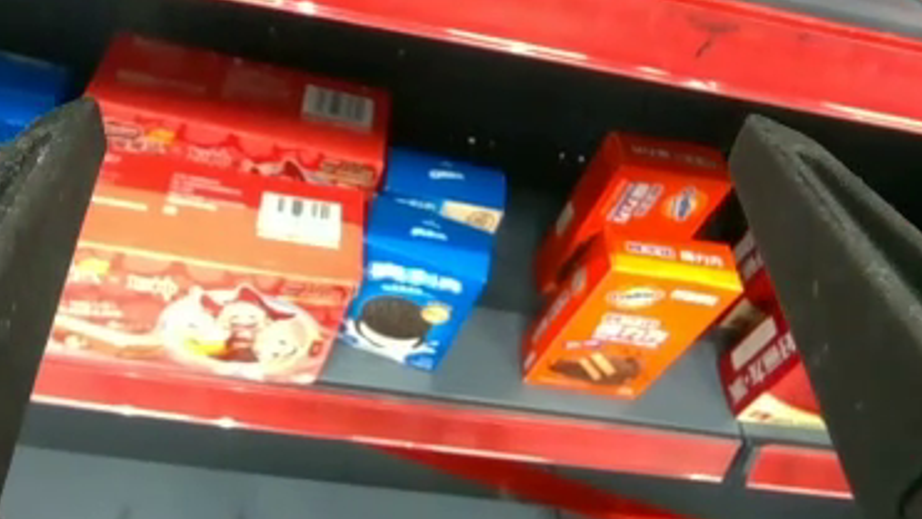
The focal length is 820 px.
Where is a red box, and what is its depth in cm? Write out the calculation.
Position in the image: (217, 110)
Edges: (91, 85), (384, 144)
Apparent size = sqrt((384 - 91)**2 + (144 - 85)**2) = 299 px
True size ~ 23.2 cm
Distance from the camera = focal length * true size / apparent size = 820 * 23.2 / 299 = 63.6 cm
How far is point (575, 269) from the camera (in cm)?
68.0
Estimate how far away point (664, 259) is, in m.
0.60
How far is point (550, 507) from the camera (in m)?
1.05
